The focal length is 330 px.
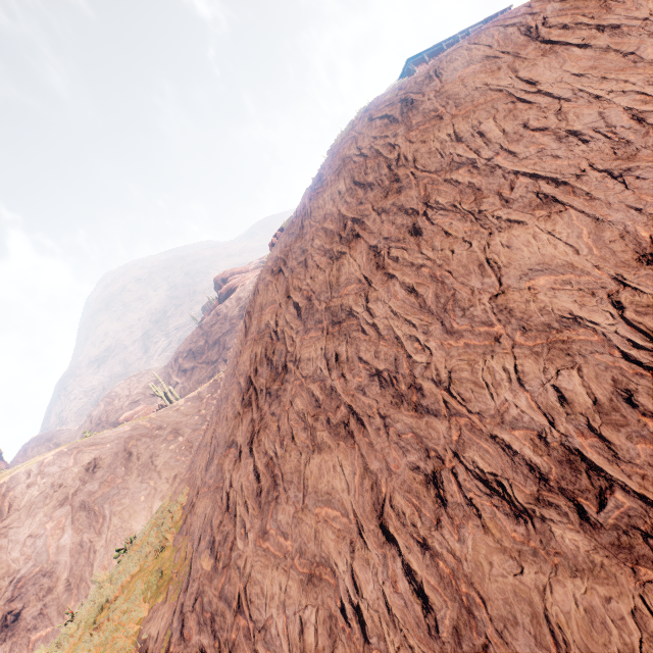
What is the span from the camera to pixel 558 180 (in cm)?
447

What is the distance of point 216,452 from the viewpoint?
26.1ft

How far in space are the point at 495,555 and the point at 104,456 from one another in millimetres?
27420

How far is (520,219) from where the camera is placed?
459 cm

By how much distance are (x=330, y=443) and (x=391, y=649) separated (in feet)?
8.10

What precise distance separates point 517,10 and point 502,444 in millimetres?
7666

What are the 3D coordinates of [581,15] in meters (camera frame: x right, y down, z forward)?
(3.98, -4.86, 5.11)

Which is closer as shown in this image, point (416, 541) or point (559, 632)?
point (559, 632)

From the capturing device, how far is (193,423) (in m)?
26.8

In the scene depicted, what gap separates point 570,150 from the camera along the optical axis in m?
4.50

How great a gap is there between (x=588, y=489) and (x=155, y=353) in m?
86.1

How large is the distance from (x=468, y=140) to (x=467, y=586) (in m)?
6.30

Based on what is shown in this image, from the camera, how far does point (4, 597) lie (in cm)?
1591

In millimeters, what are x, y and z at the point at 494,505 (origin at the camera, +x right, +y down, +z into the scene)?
(1777, 1896, 3457)

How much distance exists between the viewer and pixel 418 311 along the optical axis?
514 centimetres

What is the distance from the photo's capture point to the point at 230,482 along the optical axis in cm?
655

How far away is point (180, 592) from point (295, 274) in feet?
22.5

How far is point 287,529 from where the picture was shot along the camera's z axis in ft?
16.6

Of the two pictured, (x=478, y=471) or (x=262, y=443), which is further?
(x=262, y=443)

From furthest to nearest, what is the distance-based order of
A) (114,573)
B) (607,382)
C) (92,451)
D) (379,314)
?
(92,451) > (114,573) > (379,314) > (607,382)

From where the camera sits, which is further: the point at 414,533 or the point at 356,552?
the point at 356,552

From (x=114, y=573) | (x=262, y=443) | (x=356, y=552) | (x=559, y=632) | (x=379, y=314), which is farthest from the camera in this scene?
(x=114, y=573)

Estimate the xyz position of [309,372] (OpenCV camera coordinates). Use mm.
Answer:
(-333, 917, 6449)
